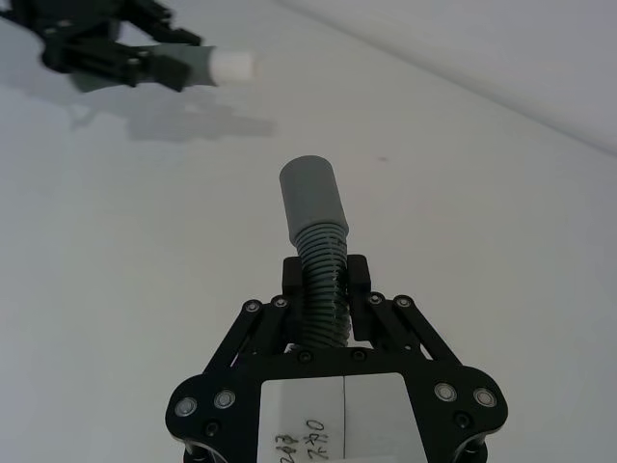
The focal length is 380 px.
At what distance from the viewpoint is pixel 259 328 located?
144 mm

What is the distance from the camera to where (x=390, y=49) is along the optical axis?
1.375ft

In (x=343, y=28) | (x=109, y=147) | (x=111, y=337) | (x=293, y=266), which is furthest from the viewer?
(x=343, y=28)

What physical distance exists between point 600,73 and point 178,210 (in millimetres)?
363

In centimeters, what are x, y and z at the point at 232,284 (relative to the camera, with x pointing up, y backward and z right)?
(-3.4, -24.7, -5.1)

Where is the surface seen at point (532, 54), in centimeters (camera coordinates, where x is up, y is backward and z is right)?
(15.9, -33.8, 20.0)

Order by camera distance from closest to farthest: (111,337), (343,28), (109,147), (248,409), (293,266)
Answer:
1. (248,409)
2. (293,266)
3. (111,337)
4. (109,147)
5. (343,28)

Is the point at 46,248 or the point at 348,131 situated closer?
the point at 46,248

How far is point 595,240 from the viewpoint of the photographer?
0.262m

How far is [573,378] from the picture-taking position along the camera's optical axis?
8.26 inches

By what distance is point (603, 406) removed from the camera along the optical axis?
20.2 cm

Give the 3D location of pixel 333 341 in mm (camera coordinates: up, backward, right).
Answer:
(-46, -158, 9)

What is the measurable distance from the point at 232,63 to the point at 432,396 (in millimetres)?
234

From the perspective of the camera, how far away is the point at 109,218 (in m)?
0.280

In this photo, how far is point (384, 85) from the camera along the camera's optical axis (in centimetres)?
37.1

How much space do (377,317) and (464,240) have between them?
0.479 feet

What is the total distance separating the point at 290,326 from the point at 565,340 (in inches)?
6.91

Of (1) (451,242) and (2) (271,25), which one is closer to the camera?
(1) (451,242)

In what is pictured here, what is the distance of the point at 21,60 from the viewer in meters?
0.402

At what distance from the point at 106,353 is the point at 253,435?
6.56 inches

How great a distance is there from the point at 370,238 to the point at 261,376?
169 millimetres

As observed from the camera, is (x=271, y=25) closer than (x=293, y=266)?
No

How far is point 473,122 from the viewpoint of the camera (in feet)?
1.100
